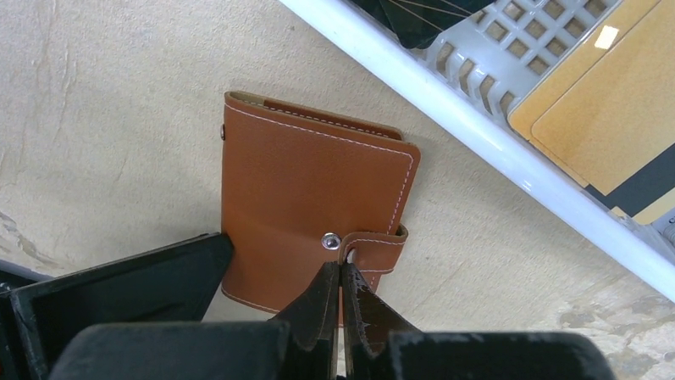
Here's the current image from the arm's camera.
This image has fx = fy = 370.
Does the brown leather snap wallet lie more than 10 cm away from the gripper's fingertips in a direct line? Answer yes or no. No
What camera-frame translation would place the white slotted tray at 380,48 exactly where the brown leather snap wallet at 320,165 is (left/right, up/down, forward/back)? Left by 1.9 cm, then down by 2.5 cm, then forward by 4.8 cm
